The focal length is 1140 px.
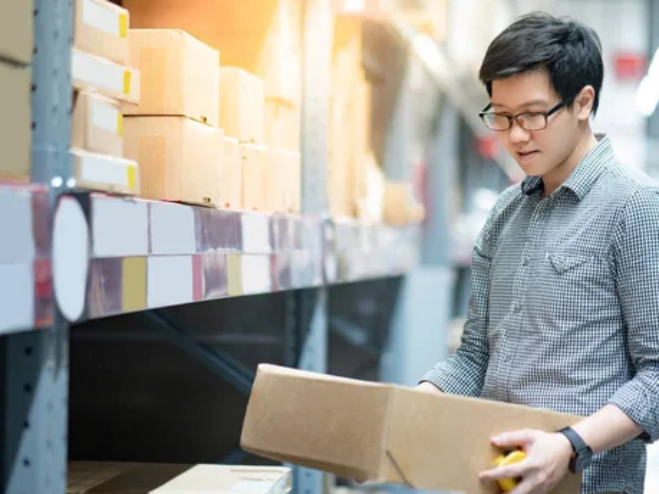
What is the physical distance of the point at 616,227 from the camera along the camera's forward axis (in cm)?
202

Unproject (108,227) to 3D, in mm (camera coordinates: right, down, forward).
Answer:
(-343, -30, 1787)

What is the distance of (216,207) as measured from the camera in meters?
2.52

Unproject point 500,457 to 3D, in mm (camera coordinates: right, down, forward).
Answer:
(276, 340, 1838)

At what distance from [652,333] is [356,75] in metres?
2.54

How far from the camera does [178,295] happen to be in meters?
2.15

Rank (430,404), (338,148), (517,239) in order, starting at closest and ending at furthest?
(430,404), (517,239), (338,148)

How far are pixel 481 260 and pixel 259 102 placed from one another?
0.85m

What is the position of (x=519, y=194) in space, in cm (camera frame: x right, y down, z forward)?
(38, -11, 230)

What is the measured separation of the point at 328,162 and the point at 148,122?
1337mm

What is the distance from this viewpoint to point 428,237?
749cm

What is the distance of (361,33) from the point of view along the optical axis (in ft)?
14.9

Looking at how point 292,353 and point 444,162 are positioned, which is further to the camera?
point 444,162

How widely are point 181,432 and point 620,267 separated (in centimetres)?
177

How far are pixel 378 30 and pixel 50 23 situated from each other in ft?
12.0

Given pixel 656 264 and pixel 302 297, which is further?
pixel 302 297

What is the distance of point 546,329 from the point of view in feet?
6.77

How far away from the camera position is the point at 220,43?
120 inches

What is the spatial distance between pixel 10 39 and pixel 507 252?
108 centimetres

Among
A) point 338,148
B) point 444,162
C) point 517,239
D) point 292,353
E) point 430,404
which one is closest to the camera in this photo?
point 430,404

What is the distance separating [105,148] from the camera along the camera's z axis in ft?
6.15

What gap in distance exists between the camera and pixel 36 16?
1585mm

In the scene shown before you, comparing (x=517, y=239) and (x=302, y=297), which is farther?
(x=302, y=297)
